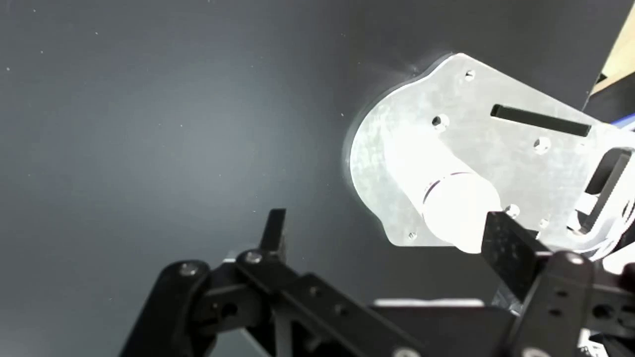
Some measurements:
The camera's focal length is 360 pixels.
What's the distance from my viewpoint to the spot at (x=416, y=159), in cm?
33.2 centimetres
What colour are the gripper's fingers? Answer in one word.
Black
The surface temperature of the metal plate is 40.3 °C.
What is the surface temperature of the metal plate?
40.3 °C
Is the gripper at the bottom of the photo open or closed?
The gripper is open, with its two fingers spread apart.
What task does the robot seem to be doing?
It seems to be reaching towards a white cylinder on a metal plate, perhaps to grasp it.
